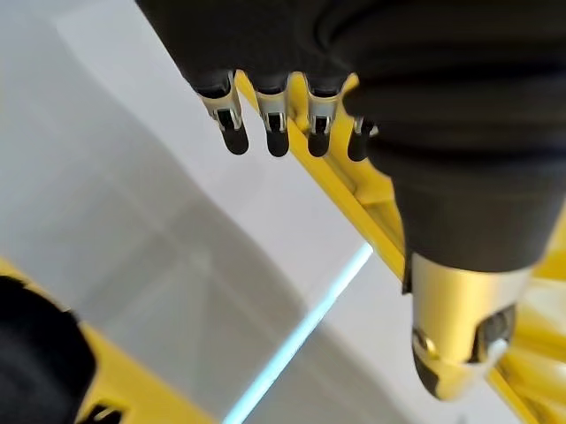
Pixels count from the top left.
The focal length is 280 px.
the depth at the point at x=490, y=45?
Depth: 5.2 centimeters.

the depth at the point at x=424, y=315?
Depth: 8.2 centimeters.

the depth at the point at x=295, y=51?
Depth: 7.7 centimeters.

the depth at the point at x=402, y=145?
Depth: 6.1 centimeters.

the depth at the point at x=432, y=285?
Depth: 7.4 centimeters.

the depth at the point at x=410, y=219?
Depth: 7.0 centimeters.

